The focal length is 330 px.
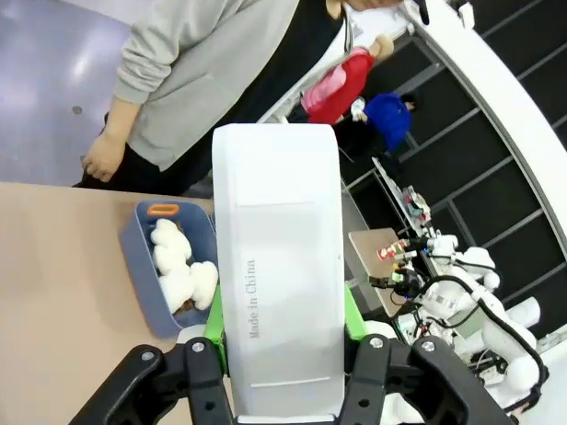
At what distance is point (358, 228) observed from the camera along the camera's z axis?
4.655m

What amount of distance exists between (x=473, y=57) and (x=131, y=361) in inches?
197.96

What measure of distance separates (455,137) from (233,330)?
4888 mm

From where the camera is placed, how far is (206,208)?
2.996ft

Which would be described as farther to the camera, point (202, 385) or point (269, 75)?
point (269, 75)

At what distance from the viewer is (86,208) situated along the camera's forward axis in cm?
60.5

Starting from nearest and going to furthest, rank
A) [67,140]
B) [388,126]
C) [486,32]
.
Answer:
[67,140] → [388,126] → [486,32]

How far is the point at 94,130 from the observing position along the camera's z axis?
70.24 inches

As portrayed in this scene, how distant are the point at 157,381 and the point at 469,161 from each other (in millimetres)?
4853

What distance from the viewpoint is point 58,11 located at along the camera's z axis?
6.312ft

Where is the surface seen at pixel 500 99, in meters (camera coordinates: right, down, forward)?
(2.857, -1.495, 3.589)

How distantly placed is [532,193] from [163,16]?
4643 millimetres

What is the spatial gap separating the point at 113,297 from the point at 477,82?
474.9cm

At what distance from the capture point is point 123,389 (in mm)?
77

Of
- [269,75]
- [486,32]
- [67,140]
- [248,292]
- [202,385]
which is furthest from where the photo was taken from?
[486,32]

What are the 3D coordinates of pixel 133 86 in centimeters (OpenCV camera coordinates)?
(-30.4, -25.4, 59.7)

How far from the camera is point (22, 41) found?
1.519 meters

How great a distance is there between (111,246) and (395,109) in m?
2.942

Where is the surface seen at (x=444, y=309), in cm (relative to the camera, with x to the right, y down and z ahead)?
(52.5, 31.7, 97.5)

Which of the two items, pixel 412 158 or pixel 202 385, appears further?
pixel 412 158

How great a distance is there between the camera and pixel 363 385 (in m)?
0.084

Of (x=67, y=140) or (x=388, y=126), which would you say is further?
(x=388, y=126)

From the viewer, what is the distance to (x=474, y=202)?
408.9 centimetres
